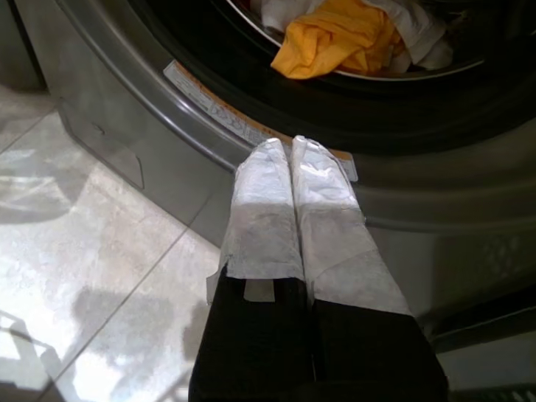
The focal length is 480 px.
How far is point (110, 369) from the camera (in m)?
0.698
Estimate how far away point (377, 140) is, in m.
0.428
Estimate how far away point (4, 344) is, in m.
0.689
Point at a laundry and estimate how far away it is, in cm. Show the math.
Position in the image: (342, 7)
Opposite edges: (303, 79), (377, 8)
Apparent size = sqrt((377 - 303)**2 + (79 - 8)**2) = 103 px
Physical size ~ 11.6 cm
Depth = focal length * physical size / apparent size = 480 * 11.6 / 103 = 54.1 cm
